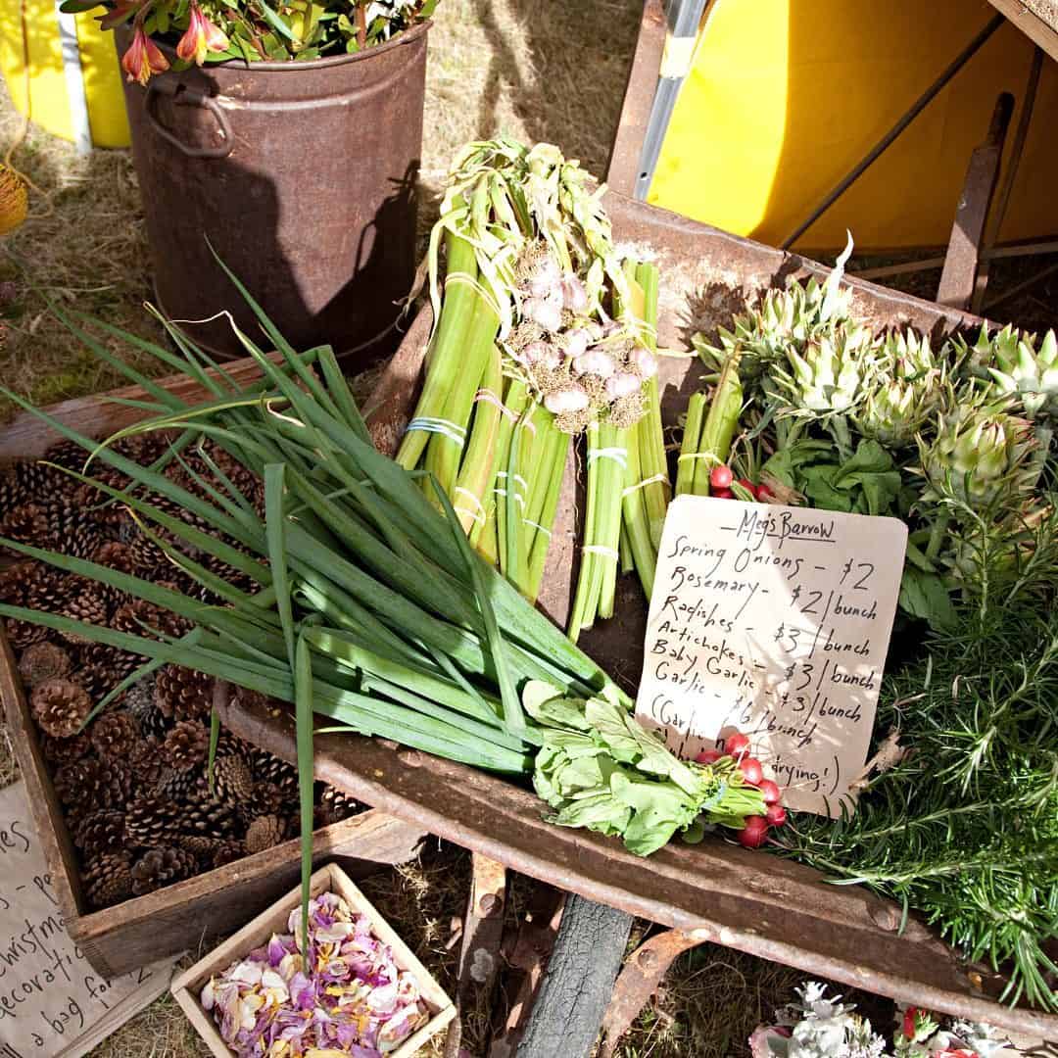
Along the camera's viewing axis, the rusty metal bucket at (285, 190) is 149.7 centimeters out.
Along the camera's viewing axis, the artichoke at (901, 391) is 122.6 centimeters out.
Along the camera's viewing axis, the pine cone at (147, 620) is 137.6 centimeters out.
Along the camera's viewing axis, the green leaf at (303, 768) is 95.4 centimeters out.
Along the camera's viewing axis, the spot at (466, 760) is 107.0 centimeters out.
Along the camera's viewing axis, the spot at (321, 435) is 108.4 centimeters out.
